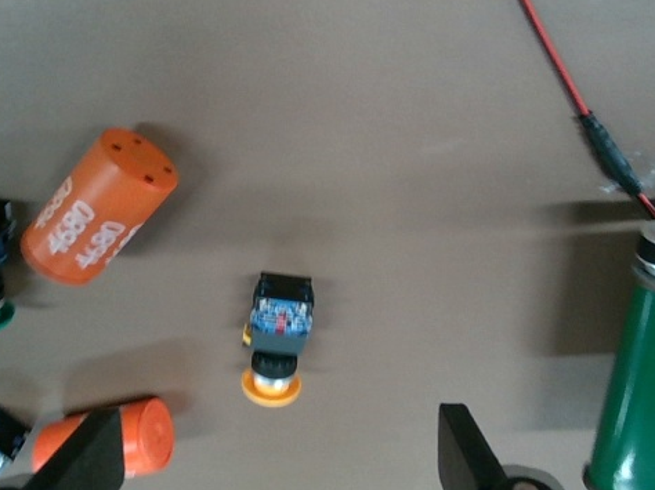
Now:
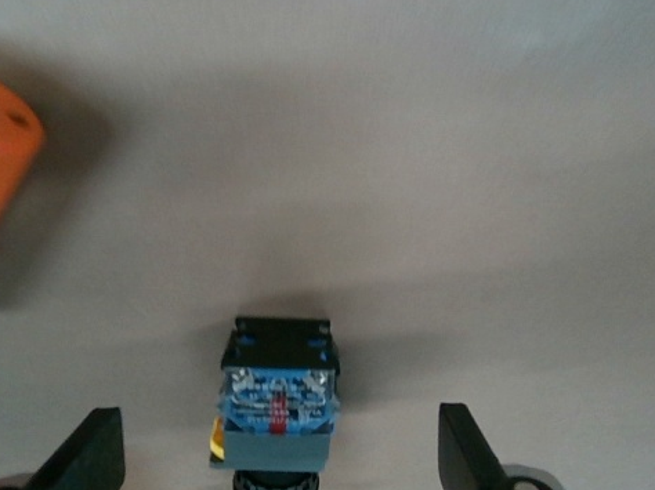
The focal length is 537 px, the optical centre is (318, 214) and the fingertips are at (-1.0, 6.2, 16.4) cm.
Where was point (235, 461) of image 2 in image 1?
[255, 345]
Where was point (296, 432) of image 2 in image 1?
[289, 334]
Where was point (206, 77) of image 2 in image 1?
[261, 150]
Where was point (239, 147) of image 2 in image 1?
[274, 186]
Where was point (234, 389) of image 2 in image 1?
[260, 308]
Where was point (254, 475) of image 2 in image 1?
[265, 353]
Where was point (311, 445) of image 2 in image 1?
[296, 342]
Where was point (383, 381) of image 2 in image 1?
[337, 313]
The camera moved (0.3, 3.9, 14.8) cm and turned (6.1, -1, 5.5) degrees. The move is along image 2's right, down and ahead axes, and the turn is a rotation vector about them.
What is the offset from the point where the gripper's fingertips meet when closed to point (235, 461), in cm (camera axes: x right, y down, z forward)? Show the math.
Same point in image 1: (255, 345)
Lens distortion: small
Corrected for the turn = (255, 345) rotated by (-6.1, 1, -5.5) degrees = (279, 412)
Parallax in y = 412 − 461 = -49 px
Pixels from centre = 412 − 214 = 198 px
Depth = (focal length × move down − pixels from centre × move ahead) / parallax = (537 × 3.9 − 198 × 14.8) / (-49) = (2094.3 − 2930.4) / (-49) = -836.1 / (-49) = 17.1 cm
Right of the camera = (x − centre x) × depth / focal length = (235 − 318) × 17.1 / 537 = -2.6 cm
Down from the camera = (y − centre y) × depth / focal length = (461 − 214) × 17.1 / 537 = 7.9 cm
Offset = (right, down, depth) − fingertips = (-2.6, 7.9, 17.1) − (-1.0, 6.2, 16.4) = (-1.6, 1.7, 0.7) cm
Between the fingers? maybe
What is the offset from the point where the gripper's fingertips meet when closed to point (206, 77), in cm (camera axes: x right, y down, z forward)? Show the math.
Same point in image 1: (261, 150)
Lens distortion: small
Corrected for the turn = (261, 150) rotated by (-6.1, 1, -5.5) degrees = (268, 213)
Parallax in y = 213 − 77 = 136 px
Pixels from centre = 213 − 214 = -1 px
Depth = (focal length × move down − pixels from centre × move ahead) / parallax = (537 × 3.9 − (-1) × 14.8) / 136 = (2094.3 − (-14.8)) / 136 = 2109.1 / 136 = 15.5 cm
Right of the camera = (x − centre x) × depth / focal length = (206 − 318) × 15.5 / 537 = -3.2 cm
Down from the camera = (y − centre y) × depth / focal length = (77 − 214) × 15.5 / 537 = -4.0 cm
Offset = (right, down, depth) − fingertips = (-3.2, -4.0, 15.5) − (-1.0, 6.2, 16.4) = (-2.2, -10.2, -0.9) cm
Between the fingers? no
